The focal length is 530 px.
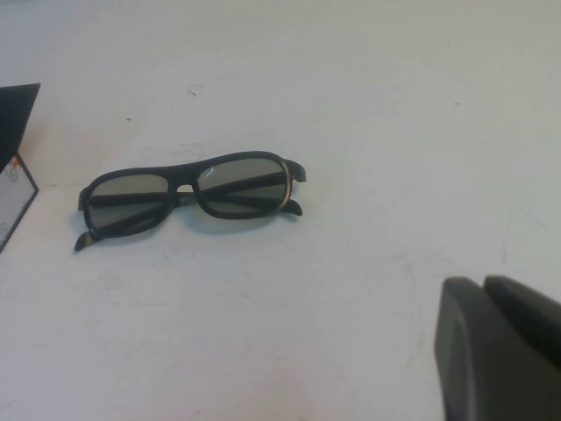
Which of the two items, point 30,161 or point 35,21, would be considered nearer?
point 30,161

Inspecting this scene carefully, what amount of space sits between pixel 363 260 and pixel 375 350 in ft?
0.206

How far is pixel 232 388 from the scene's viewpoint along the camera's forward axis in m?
0.260

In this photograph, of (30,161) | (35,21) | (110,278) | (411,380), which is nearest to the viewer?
(411,380)

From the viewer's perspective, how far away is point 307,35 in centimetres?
57.0

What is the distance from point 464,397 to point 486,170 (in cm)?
28.6

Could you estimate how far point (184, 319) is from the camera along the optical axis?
29.7 centimetres

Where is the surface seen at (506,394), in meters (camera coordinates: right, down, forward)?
(0.031, 0.024, 0.073)

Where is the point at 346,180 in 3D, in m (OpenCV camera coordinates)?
(0.047, -0.029, 0.372)

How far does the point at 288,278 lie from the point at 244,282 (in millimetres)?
26

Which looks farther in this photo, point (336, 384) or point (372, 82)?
point (372, 82)

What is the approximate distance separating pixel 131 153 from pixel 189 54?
0.184 meters

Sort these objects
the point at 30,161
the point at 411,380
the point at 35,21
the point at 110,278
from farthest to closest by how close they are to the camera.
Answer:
the point at 35,21
the point at 30,161
the point at 110,278
the point at 411,380

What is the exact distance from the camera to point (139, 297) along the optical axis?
1.033 feet

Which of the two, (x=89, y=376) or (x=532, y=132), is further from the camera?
(x=532, y=132)

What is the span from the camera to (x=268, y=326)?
0.936 feet

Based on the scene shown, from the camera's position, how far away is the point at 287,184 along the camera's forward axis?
1.159ft

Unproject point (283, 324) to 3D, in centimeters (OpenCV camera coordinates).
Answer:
(0.3, 5.5, 28.5)

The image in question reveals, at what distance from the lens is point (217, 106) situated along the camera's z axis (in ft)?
1.571

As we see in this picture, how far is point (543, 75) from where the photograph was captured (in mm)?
441

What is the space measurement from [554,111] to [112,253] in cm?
33.4

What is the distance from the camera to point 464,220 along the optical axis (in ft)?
1.070

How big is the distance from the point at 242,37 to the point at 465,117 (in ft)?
0.937
